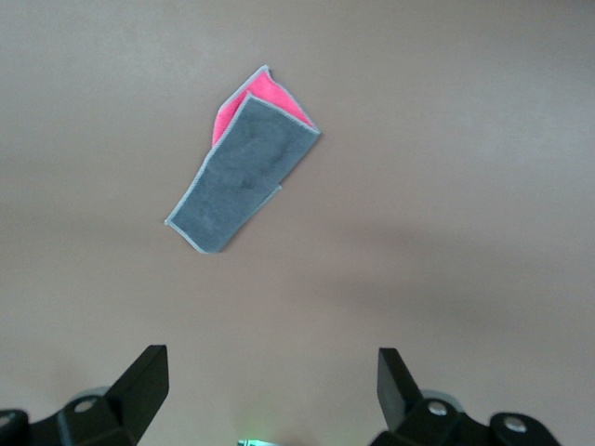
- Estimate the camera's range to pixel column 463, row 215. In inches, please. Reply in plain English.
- Approximately 20.8 in.
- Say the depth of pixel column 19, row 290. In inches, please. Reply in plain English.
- Its depth is about 22.3 in.
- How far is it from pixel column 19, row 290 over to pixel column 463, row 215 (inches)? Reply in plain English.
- That's roughly 27.5 in.
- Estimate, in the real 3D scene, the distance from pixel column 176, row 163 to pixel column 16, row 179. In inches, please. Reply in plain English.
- ~9.4 in
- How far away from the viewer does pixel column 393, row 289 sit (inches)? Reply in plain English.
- 22.0 in or so.
